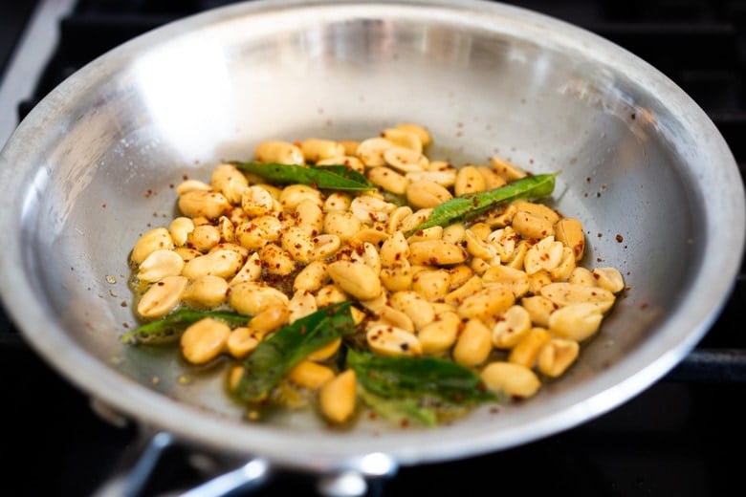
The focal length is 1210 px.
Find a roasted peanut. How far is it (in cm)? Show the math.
Position in the image: (511, 379)
Opposite edges: (481, 372), (539, 386)
Size in the image = sqrt((539 - 481)^2 + (386 - 372)^2) = 60 px
Physical size: about 1.5 cm
Distance = focal length * physical size / size in the image = 1210 * 1.5 / 60 = 30.2 cm
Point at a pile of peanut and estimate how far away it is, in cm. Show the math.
Position in the image: (376, 265)
Opposite edges: (139, 242), (617, 291)
Size in the image = sqrt((617 - 139)^2 + (291 - 242)^2) = 481 px
Physical size: about 13.1 cm
Distance = focal length * physical size / size in the image = 1210 * 13.1 / 481 = 33.0 cm
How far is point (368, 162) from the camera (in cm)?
37.2
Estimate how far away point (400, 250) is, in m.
0.33
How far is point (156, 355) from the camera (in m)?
0.31
